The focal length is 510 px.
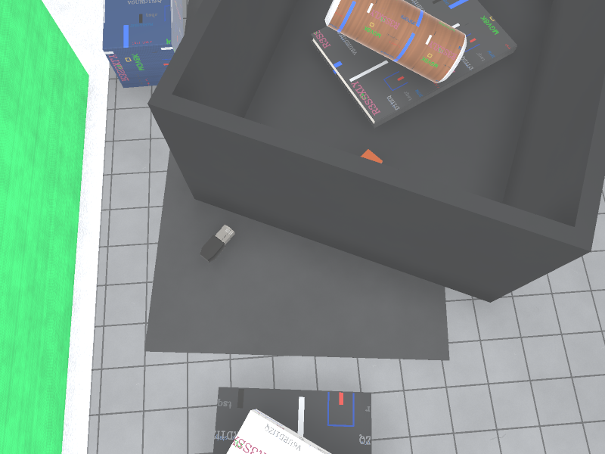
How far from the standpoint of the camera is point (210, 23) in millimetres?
366

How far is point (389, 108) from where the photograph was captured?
1.714ft

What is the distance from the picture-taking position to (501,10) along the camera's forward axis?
1.903 ft

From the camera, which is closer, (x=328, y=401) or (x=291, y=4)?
(x=328, y=401)

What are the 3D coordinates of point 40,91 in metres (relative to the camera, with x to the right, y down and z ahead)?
(-0.583, -0.302, 1.128)

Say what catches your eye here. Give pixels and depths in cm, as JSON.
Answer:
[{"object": "can", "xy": [401, 35], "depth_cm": 48.0}, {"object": "plug", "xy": [216, 244], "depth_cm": 47.4}]

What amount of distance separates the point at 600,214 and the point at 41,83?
3.695 ft

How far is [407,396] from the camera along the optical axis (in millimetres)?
445

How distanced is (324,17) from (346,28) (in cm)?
10.0

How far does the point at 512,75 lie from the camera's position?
1.809ft

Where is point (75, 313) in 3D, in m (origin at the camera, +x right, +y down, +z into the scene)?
(-0.544, 0.207, 1.215)

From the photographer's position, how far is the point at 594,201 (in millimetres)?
323

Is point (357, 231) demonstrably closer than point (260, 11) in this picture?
Yes

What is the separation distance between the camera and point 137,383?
44.5cm

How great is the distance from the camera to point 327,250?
0.487 m

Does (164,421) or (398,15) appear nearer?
(164,421)

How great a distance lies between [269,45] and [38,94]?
0.809 metres

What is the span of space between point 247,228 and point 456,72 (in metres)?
0.276
